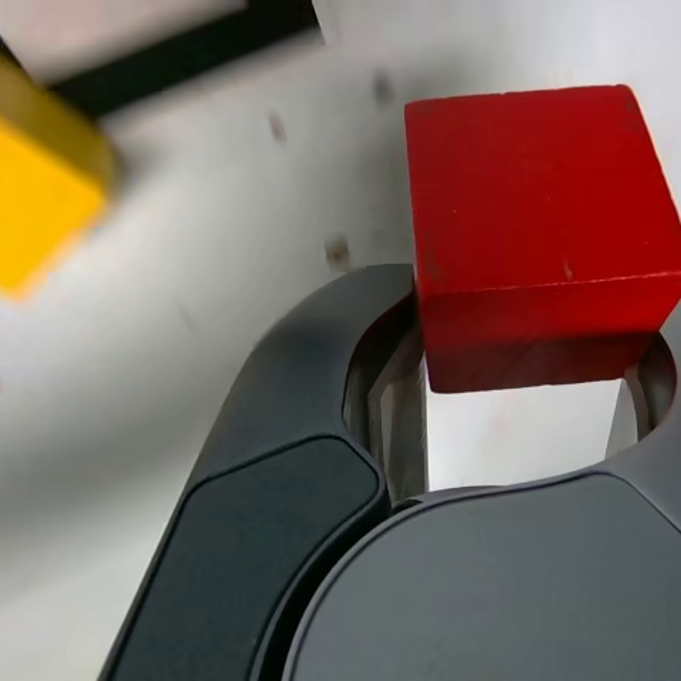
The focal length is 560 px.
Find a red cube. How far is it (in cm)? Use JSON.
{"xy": [546, 229], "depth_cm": 8.2}
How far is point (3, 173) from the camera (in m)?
0.13
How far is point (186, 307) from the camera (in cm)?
21.5
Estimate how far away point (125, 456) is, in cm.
25.0
